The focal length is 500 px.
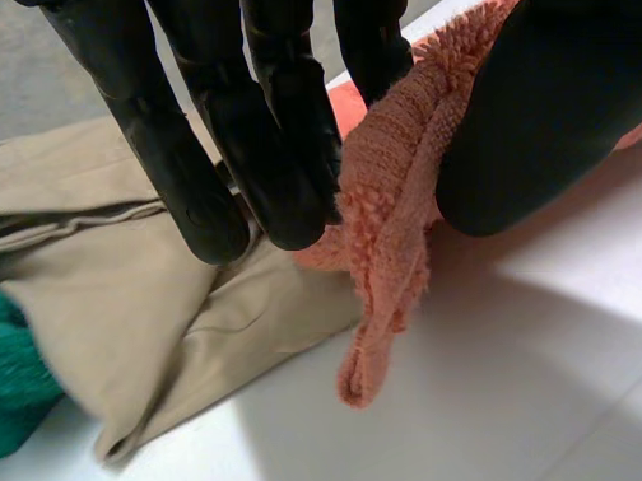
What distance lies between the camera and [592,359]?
0.101 metres

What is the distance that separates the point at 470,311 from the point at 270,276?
0.097 m

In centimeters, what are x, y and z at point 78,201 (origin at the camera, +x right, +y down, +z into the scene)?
(-10.3, -1.6, 21.9)

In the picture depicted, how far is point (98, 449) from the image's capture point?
170 mm

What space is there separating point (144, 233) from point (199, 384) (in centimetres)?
7.4

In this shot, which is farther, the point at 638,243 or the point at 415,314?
the point at 415,314

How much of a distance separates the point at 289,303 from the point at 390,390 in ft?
0.214

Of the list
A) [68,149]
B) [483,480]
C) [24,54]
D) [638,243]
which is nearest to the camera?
[483,480]

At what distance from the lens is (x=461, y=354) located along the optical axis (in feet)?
0.402

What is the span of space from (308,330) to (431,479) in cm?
7.3

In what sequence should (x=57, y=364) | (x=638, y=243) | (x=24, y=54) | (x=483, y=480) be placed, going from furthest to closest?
(x=24, y=54) > (x=57, y=364) > (x=638, y=243) > (x=483, y=480)

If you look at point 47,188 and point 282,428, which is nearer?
point 282,428

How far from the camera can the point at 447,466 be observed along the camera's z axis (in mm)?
101

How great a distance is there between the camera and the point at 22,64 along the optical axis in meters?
0.512

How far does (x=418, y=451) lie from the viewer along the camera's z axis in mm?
108

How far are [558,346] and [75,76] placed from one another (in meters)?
0.553

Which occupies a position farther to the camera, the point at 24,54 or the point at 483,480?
the point at 24,54

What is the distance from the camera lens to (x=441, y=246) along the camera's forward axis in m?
0.163

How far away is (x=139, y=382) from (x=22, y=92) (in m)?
0.458

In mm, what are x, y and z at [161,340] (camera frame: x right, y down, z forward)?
(-59, 37, 187)

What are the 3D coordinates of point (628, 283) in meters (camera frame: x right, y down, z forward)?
(0.072, 0.010, 0.112)

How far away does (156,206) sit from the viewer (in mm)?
230

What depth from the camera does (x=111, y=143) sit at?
0.254 metres
